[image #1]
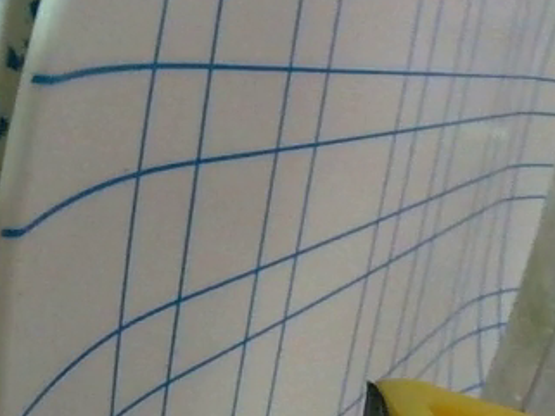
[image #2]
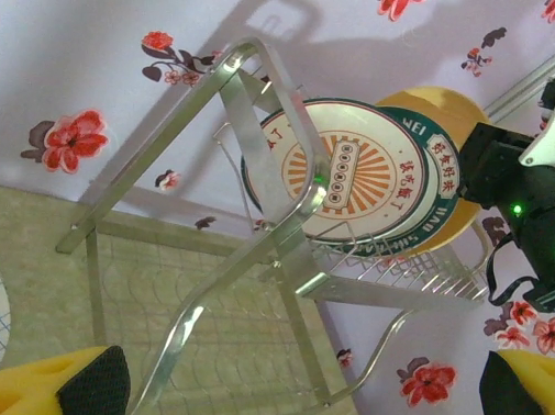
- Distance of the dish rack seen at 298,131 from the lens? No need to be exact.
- 33 cm.
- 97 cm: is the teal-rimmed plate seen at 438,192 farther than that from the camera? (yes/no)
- No.
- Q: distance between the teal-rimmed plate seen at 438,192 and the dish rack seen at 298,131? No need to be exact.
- 19 cm.
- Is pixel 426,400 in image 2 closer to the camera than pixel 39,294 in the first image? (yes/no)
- No.
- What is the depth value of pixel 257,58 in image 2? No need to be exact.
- 48 cm.
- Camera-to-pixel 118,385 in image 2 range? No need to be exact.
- 9 cm.
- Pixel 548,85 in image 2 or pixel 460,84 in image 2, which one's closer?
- Pixel 548,85 in image 2.
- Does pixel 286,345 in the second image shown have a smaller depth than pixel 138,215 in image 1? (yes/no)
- No.
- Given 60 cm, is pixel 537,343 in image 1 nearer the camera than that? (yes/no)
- Yes.
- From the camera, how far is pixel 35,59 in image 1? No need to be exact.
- 7 cm.
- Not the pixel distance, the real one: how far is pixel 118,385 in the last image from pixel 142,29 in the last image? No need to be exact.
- 48 cm.
